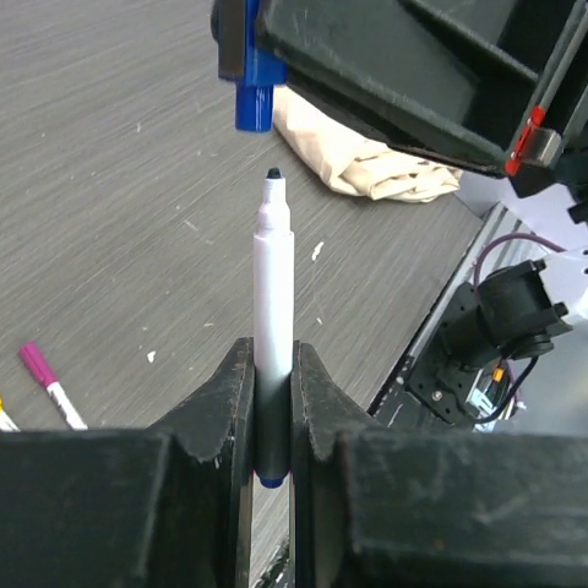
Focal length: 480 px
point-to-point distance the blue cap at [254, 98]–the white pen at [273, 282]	41mm.
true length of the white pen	76mm.
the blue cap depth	107mm.
